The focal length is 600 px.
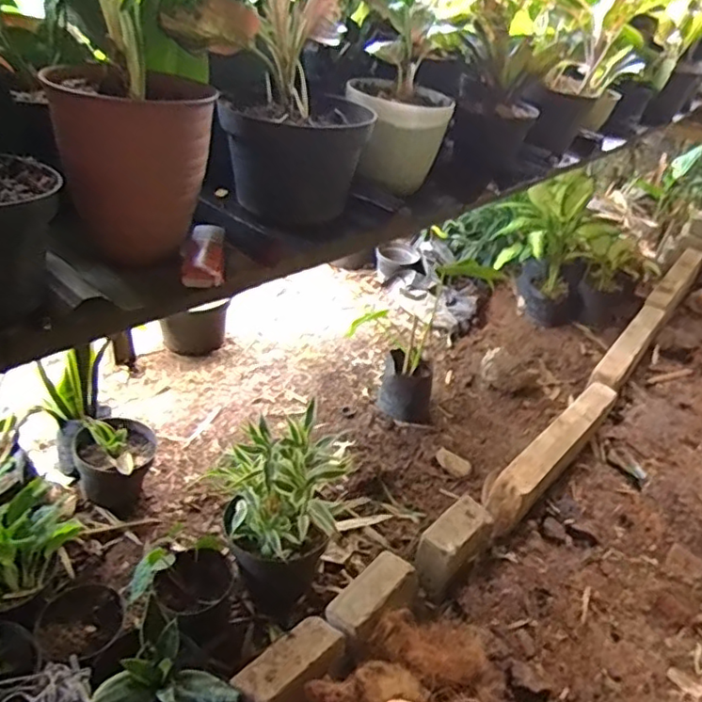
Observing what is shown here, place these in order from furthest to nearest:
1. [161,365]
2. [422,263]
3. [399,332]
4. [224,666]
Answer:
[422,263], [399,332], [161,365], [224,666]

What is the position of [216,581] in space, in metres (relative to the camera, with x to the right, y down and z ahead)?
(-0.244, 0.418, 1.086)

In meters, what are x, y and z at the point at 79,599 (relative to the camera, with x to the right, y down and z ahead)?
(-0.471, 0.432, 1.035)

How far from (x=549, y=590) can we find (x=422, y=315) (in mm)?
1130

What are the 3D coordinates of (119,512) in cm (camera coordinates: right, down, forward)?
(-50.2, 35.0, 129.6)

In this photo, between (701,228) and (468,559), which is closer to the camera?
(468,559)

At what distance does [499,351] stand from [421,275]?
0.513 metres

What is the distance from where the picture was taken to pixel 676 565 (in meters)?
1.317

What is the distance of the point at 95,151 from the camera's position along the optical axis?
57.6cm

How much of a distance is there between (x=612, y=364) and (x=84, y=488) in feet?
4.725

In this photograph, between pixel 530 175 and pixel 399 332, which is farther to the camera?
pixel 399 332

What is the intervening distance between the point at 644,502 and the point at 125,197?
4.548 feet

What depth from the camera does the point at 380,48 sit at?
0.992m

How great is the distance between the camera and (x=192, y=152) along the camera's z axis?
636mm

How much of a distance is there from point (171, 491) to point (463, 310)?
1.242 metres

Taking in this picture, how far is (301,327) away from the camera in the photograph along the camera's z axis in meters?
1.992

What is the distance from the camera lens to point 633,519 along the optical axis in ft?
4.676

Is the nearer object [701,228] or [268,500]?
[268,500]

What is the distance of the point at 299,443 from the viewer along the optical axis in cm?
108.1

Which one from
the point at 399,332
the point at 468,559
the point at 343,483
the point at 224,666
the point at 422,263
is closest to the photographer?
the point at 224,666

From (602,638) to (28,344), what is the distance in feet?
3.764

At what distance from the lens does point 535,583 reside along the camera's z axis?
1253mm

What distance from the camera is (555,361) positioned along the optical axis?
2.041m
